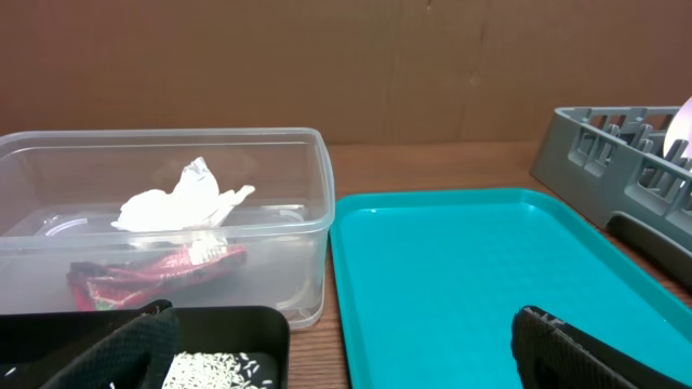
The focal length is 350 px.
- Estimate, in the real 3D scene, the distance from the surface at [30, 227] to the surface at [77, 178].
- approx. 6.7 cm
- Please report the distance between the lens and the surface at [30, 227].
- approx. 36.9 cm
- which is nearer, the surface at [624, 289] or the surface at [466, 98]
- the surface at [624, 289]
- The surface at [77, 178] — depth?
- approx. 38.0 cm
